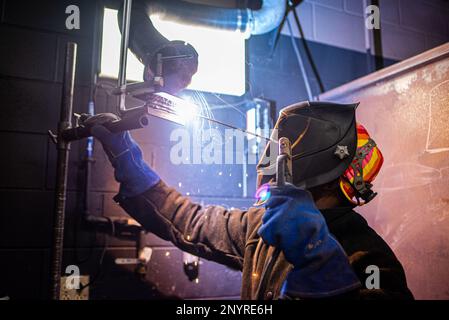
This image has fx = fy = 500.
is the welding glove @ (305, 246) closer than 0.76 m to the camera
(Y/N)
N
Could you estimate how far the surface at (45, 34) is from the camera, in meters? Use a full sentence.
Measured from the camera, the surface at (45, 34) is 1.94 m away.
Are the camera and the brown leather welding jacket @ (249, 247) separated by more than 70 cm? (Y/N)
Y
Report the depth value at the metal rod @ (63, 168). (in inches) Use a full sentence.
The metal rod @ (63, 168) sits 63 in from the camera.
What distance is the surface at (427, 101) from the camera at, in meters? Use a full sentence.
The z-distance from the camera to the surface at (427, 101) is 1.76 m.
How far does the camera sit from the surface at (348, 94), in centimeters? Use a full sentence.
The surface at (348, 94) appears at a camera distance of 214 cm.
